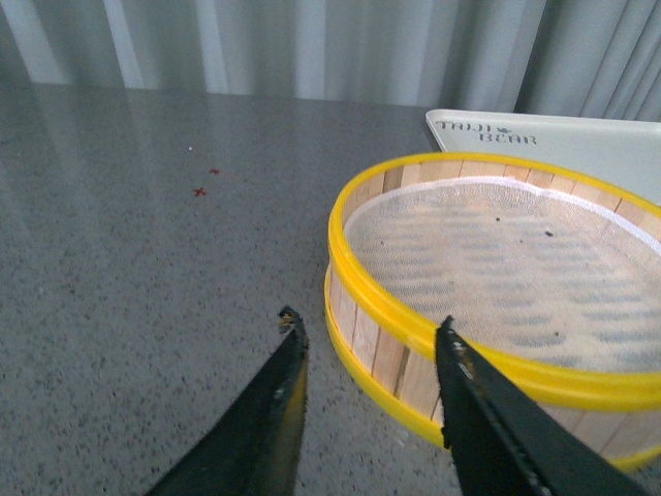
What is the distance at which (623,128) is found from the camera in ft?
2.009

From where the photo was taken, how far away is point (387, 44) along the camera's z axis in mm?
635

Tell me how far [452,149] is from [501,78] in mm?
210

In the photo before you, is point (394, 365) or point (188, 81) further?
point (188, 81)

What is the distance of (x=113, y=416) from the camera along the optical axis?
0.198 m

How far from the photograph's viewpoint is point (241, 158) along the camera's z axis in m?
0.469

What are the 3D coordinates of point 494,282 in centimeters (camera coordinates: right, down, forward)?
(10.3, 1.8, 25.7)

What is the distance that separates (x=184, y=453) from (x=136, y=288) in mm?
130

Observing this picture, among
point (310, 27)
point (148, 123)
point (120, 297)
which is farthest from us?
point (310, 27)

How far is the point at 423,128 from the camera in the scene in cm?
59.4

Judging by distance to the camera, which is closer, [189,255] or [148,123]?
[189,255]

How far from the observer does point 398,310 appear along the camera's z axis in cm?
17.4

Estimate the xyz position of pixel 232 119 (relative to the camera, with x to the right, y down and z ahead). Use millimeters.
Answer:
(-140, -194, 593)

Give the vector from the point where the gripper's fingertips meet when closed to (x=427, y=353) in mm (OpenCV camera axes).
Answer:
(31, 19, 67)

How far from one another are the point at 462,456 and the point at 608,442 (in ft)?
0.423

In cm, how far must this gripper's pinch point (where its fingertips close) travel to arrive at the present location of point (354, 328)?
10.6

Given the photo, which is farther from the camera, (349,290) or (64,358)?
(64,358)

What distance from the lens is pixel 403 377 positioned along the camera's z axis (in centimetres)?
18.8

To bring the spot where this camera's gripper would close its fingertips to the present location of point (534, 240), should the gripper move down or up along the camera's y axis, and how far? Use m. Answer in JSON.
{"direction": "up", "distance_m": 0.031}

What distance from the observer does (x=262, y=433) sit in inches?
2.60

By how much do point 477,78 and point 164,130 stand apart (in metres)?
0.474

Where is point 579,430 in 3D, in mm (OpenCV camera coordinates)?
(100, 71, 163)

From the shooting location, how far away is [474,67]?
2.098ft

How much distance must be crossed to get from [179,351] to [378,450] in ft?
0.398

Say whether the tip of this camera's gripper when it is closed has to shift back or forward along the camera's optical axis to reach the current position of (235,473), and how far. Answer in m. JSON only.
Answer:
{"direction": "back", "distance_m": 0.043}

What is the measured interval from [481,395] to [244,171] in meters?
0.401

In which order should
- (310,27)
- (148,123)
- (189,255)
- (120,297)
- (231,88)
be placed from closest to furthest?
(120,297)
(189,255)
(148,123)
(310,27)
(231,88)
